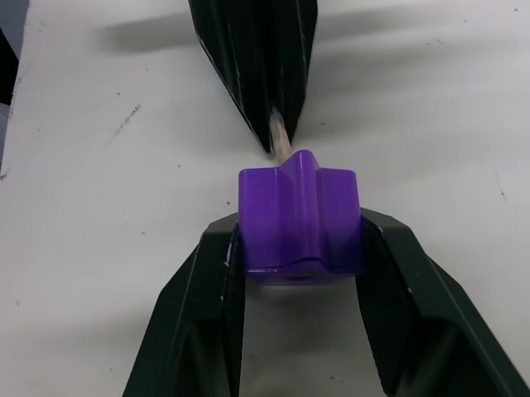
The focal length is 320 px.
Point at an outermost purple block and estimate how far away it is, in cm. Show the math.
Location: (299, 206)
Edges: (238, 219), (360, 215)
Size in the image = sqrt((360 - 238)**2 + (219 - 215)**2) = 122 px
Actual size ~ 3.1 cm
Distance from the camera = focal length * actual size / size in the image = 320 * 3.1 / 122 = 8.1 cm
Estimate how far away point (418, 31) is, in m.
0.136
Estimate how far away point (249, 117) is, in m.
0.098
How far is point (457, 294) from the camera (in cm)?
6.1
